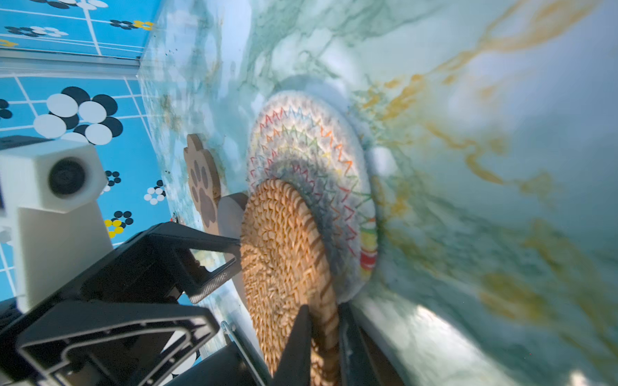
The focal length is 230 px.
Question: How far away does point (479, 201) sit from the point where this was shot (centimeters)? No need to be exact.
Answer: 6 centimeters

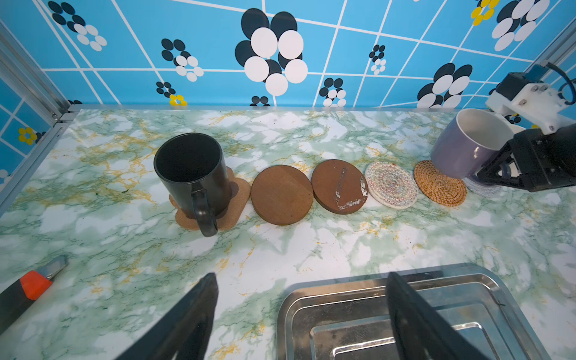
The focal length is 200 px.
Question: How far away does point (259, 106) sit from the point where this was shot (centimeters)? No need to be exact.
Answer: 53 centimeters

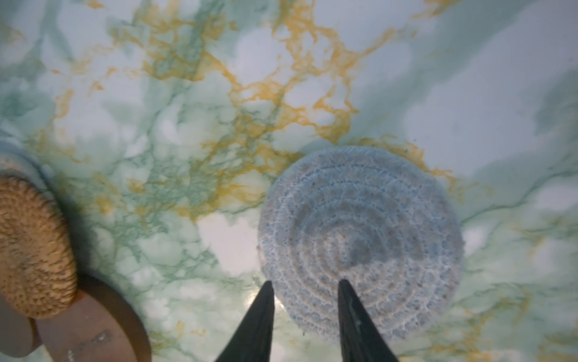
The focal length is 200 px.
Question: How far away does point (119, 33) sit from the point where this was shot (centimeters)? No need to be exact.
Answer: 11 centimeters

